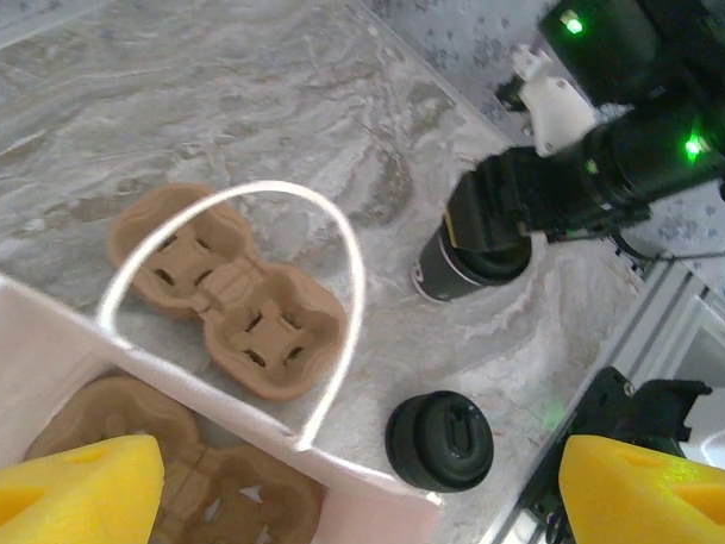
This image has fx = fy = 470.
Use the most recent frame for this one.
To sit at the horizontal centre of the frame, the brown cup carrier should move right.
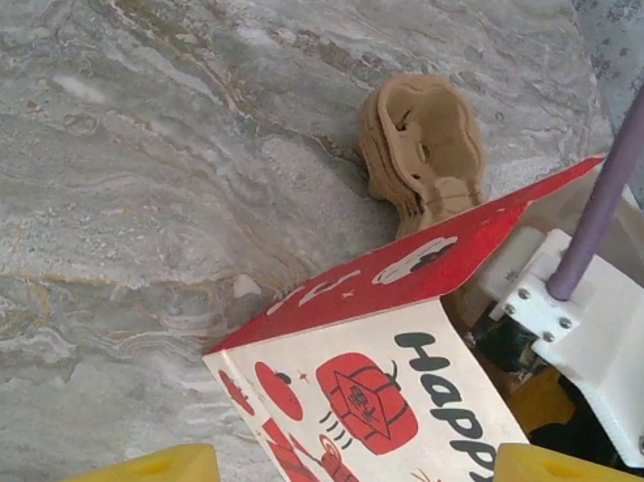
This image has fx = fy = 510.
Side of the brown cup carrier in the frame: right.
